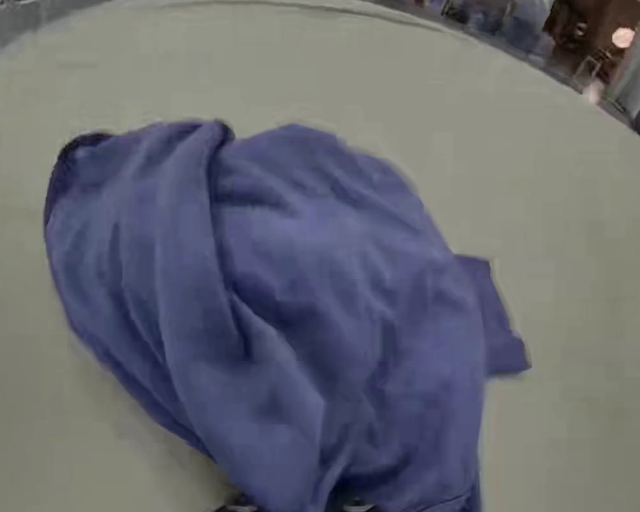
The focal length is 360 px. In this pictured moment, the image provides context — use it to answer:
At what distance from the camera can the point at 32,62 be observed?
40.4 centimetres

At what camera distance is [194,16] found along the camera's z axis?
0.56 metres

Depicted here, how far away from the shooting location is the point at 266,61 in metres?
0.42

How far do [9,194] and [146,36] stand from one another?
0.38 meters

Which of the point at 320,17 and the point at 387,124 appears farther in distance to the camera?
the point at 320,17

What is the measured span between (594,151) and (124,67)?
0.73 meters

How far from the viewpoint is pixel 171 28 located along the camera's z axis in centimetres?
49.9

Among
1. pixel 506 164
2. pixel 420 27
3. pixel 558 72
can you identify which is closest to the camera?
pixel 506 164

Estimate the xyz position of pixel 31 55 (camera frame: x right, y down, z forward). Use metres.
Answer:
(-0.459, -0.362, 0.429)

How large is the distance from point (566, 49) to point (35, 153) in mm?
8198

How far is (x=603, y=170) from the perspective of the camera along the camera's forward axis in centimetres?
46.9

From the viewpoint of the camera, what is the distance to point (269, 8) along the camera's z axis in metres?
0.66

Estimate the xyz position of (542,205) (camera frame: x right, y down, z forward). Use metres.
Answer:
(0.221, -0.058, 0.324)

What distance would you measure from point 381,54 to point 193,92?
0.33m

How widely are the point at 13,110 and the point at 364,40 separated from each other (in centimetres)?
53.6

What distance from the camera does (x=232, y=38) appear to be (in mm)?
476

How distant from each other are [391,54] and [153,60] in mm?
361

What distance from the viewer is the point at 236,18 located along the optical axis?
562 mm

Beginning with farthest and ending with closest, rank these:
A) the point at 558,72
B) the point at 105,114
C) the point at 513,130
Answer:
the point at 558,72, the point at 513,130, the point at 105,114

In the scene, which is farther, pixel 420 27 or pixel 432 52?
pixel 420 27

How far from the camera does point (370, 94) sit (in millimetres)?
399

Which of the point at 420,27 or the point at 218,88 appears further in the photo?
the point at 420,27

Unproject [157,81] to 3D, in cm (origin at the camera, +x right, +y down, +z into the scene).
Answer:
(-17.2, -19.8, 35.3)
